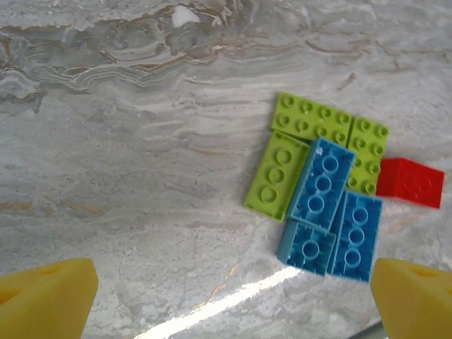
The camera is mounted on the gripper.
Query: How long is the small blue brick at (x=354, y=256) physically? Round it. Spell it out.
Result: Six centimetres.
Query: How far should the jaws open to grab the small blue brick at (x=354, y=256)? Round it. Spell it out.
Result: Three centimetres.
